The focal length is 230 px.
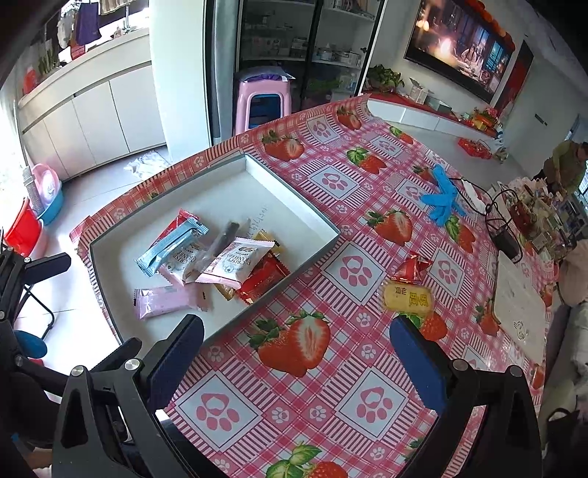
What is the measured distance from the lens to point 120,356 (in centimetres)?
9.9

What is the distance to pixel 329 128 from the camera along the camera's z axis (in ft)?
1.560

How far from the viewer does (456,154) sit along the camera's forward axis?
1.826 meters

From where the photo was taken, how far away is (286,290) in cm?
26.9

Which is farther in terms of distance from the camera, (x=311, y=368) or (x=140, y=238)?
(x=140, y=238)

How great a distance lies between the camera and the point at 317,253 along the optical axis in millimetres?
263

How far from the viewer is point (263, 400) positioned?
0.651 ft

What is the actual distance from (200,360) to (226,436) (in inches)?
3.58

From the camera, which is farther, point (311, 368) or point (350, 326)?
point (350, 326)

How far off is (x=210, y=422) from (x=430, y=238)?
0.419 m

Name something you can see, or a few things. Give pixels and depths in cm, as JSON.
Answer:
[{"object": "glossy strawberry-print tabletop", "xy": [294, 396], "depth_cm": 20.5}, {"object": "flat yellow square packet", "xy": [407, 296], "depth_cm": 26.8}, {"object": "crumpled red foil candy", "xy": [411, 268], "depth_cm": 27.7}]

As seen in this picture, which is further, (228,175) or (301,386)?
(228,175)

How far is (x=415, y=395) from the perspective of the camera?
0.213 meters

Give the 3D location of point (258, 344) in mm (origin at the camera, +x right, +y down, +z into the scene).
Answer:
(-41, 101, 230)

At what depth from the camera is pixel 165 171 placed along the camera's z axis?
277 mm

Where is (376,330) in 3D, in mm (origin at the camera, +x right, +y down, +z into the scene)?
(98, 96, 255)

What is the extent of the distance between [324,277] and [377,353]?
117 millimetres

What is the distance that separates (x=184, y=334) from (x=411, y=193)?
1.468 feet
